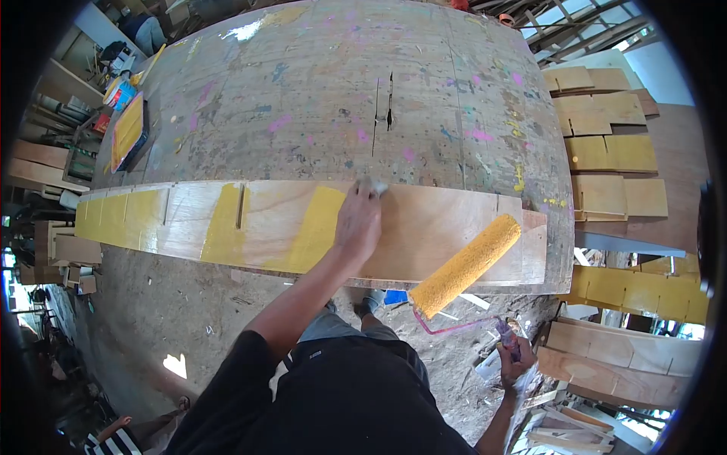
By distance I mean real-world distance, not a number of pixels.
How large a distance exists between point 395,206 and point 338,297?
102.9 cm

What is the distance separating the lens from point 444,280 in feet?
1.17

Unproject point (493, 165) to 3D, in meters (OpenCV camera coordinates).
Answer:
(0.373, -0.201, 0.555)

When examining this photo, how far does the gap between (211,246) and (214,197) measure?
0.395ft

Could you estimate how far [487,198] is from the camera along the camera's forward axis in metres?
0.47

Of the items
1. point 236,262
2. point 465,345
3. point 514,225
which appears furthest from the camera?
point 465,345

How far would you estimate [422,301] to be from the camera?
35.5 centimetres

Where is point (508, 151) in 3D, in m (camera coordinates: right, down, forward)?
(0.438, -0.252, 0.555)

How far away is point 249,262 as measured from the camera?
47.6 centimetres

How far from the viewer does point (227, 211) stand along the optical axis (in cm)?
48.8

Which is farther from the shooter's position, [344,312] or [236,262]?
[344,312]

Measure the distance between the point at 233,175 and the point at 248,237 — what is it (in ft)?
0.76

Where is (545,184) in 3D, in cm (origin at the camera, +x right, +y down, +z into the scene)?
(57.8, -16.3, 54.4)

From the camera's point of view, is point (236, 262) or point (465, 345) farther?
point (465, 345)

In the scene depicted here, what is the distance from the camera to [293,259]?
0.47m

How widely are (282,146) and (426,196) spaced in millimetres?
404

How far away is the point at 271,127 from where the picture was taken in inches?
23.11

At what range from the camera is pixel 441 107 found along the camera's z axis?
22.62 inches

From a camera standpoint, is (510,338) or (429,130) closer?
(510,338)

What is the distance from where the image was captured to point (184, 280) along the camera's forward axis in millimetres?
1383

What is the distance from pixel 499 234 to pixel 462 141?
1.115 feet

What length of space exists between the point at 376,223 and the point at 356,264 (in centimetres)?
7.7

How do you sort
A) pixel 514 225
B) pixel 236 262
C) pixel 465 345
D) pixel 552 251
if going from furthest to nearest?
pixel 465 345
pixel 552 251
pixel 236 262
pixel 514 225
